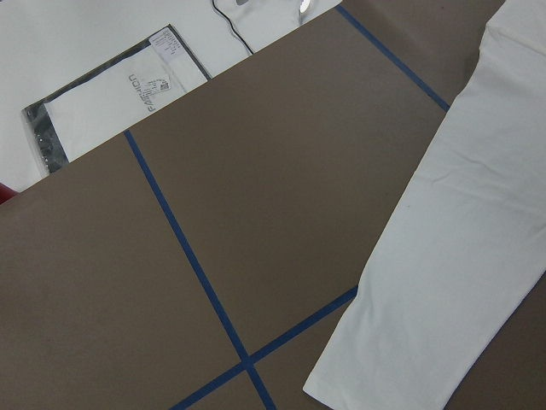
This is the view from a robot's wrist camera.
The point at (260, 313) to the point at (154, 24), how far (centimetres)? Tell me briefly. 69.8cm
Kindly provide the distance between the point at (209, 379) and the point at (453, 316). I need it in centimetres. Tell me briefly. Best guess: 28.5cm.
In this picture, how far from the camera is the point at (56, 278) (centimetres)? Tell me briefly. About 54.1cm from the camera.
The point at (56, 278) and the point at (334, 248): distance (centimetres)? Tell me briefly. Looks like 37.8cm.
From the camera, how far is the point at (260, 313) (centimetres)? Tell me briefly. 47.8cm or so.
